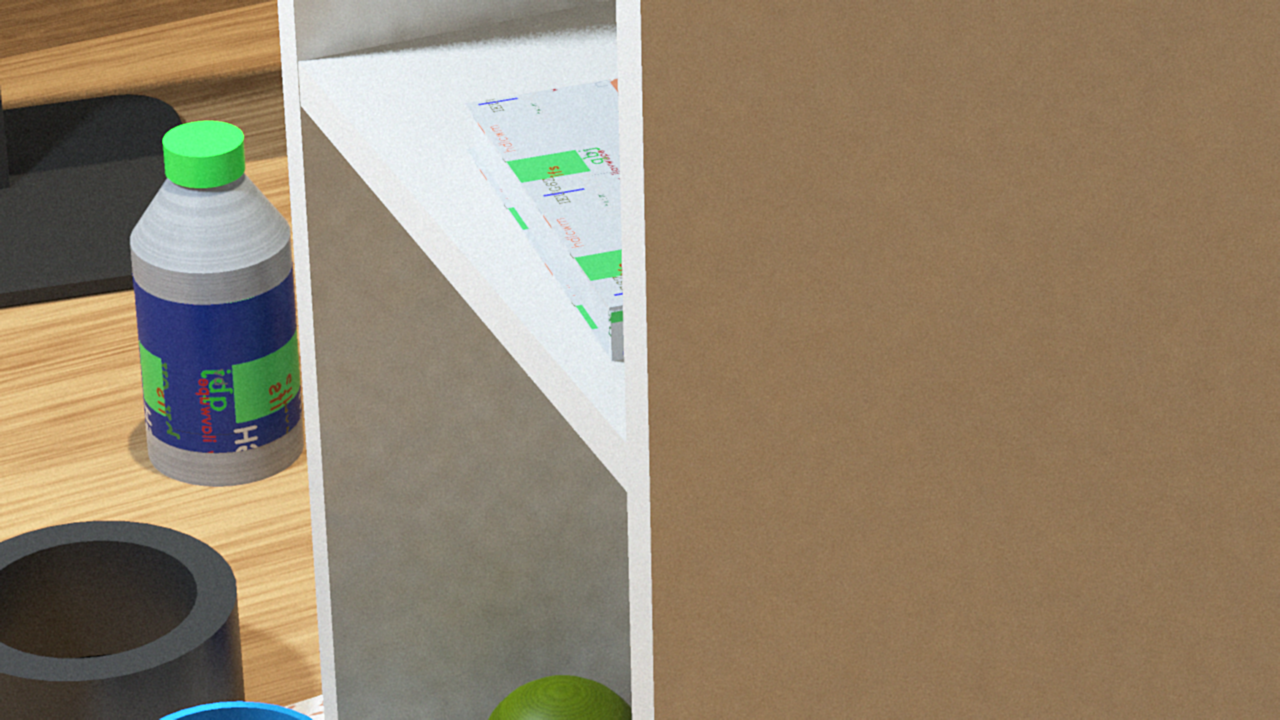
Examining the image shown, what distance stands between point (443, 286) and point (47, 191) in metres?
0.516

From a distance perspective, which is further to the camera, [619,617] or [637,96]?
[619,617]

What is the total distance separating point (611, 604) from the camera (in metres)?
1.464

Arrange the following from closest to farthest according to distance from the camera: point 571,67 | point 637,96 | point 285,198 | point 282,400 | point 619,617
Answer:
point 637,96 < point 571,67 < point 619,617 < point 282,400 < point 285,198

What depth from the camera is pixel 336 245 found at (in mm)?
1356

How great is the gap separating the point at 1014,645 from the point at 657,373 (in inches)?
5.98

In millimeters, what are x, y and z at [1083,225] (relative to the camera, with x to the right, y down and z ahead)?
(115, -35, 1126)

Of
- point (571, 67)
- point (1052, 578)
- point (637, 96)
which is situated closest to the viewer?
point (637, 96)

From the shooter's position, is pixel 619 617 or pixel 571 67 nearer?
pixel 571 67

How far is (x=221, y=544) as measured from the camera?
5.320ft

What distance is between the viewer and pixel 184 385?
1638 mm

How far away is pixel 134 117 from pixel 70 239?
4.59 inches

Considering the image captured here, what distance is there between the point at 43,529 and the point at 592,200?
40.3 cm

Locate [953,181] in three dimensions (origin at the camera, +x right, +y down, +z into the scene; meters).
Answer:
(0.080, -0.045, 1.102)

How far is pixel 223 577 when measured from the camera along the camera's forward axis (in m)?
1.507

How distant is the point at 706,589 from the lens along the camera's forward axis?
1.129m

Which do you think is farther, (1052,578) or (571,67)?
(571,67)

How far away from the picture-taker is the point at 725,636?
1139mm

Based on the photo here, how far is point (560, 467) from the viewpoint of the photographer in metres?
1.430

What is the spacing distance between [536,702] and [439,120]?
215 millimetres

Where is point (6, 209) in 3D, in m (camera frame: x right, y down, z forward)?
(-0.269, -0.064, 1.842)

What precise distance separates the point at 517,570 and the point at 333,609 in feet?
0.213

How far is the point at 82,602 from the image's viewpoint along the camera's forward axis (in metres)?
1.542
